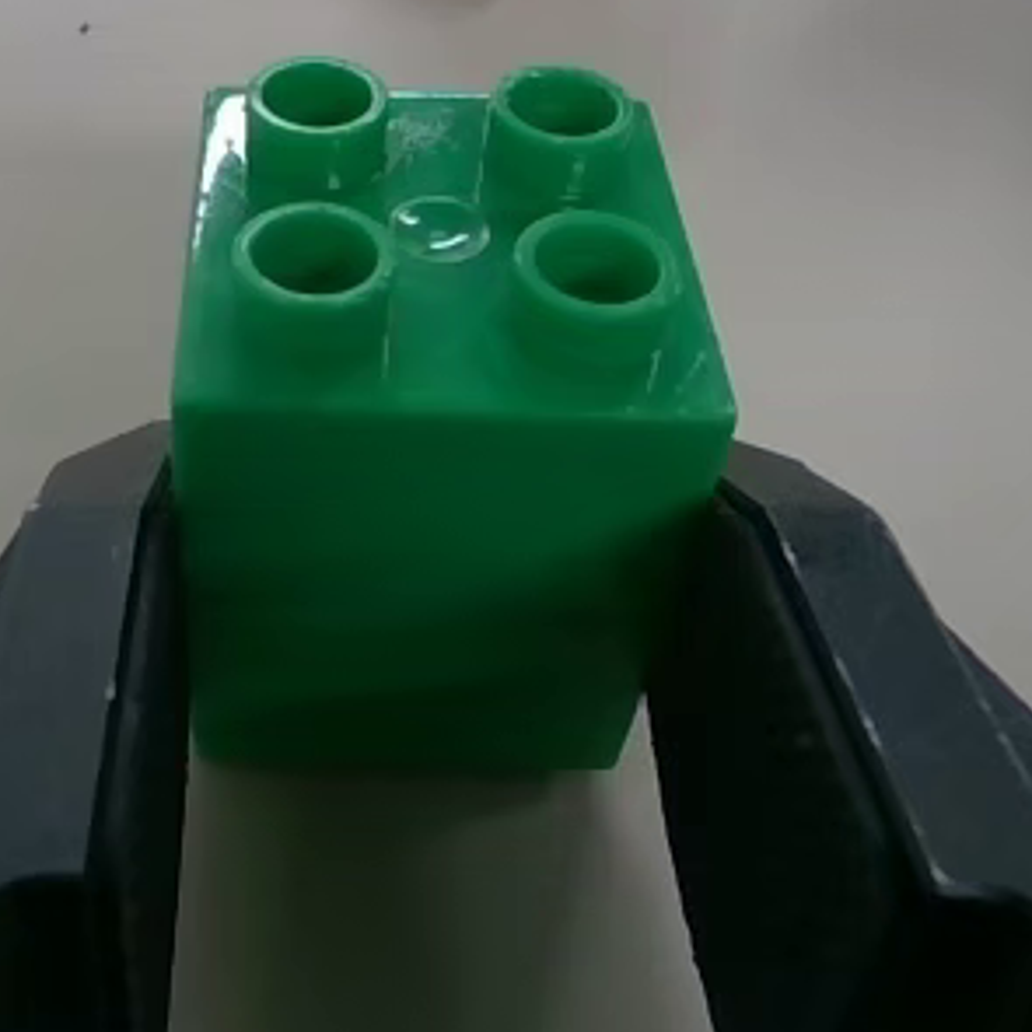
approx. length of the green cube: 5 centimeters
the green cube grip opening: 3 centimeters
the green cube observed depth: 8 centimeters
